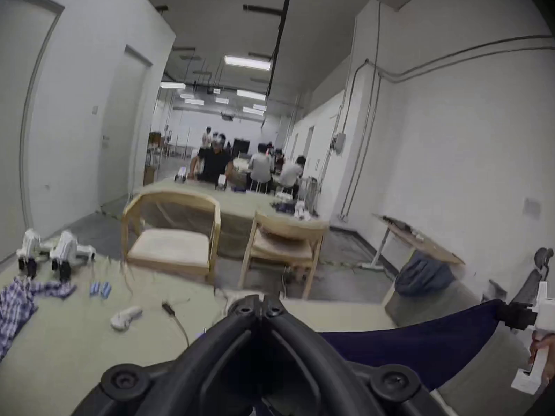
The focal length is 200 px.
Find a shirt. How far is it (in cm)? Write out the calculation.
Location: (260, 164)
Opposite edges: (259, 181), (260, 153)
Size in pixels = sqrt((260 - 259)^2 + (181 - 153)^2) = 28 px
Actual size: about 66.8 cm
Depth = focal length * actual size / size in pixels = 200 * 66.8 / 28 = 477.1 cm
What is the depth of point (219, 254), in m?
1.907
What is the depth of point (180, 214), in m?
1.772
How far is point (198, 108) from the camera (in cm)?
620.1
